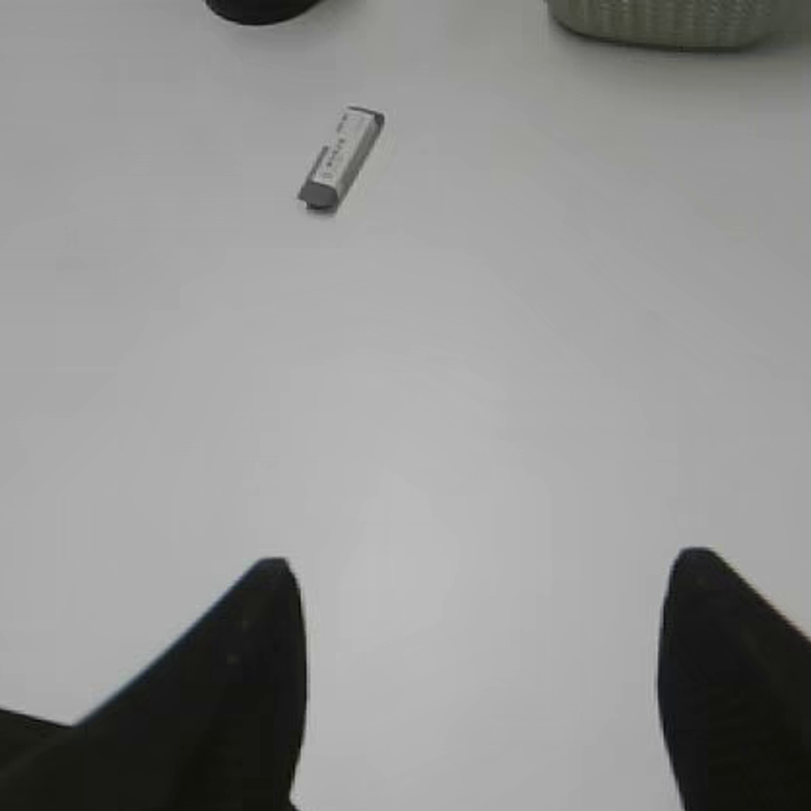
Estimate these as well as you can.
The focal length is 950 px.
What is the fingertip distance to the eraser (mm)? Just the number.
369
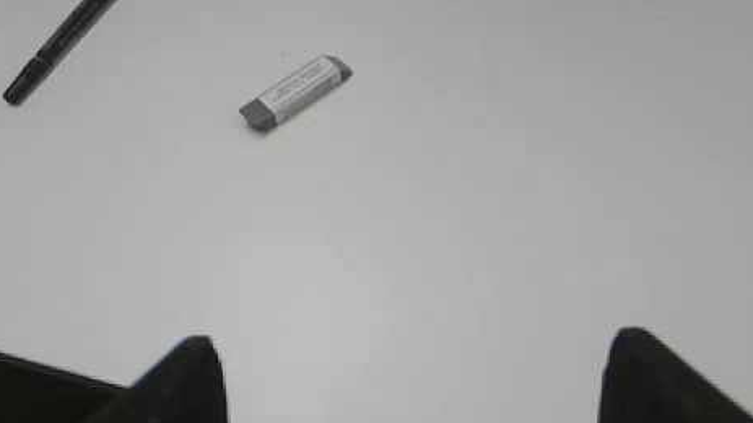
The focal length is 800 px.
What is the fingertip distance to the eraser (mm)? Just the number.
319
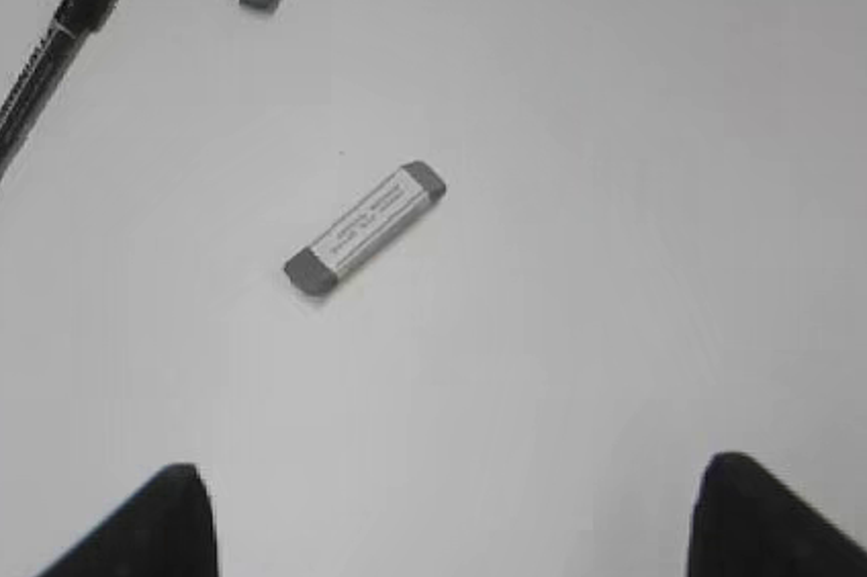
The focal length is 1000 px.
What is the fingertip distance to the pen (mm)? Just the number.
317
